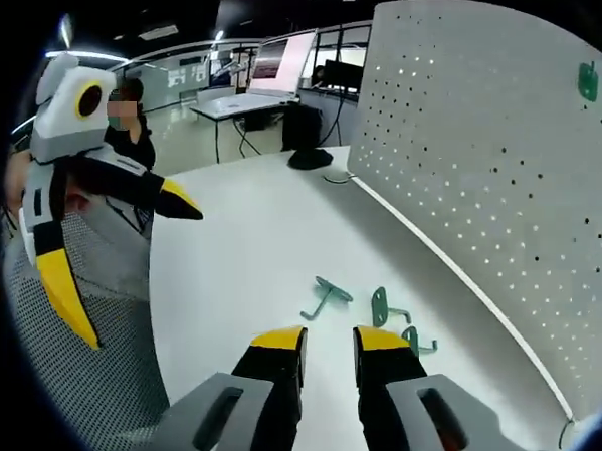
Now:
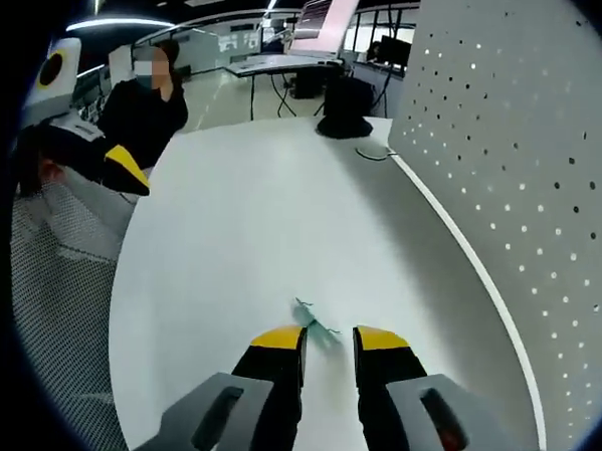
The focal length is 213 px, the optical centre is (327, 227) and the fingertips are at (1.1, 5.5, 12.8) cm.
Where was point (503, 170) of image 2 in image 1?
[447, 182]
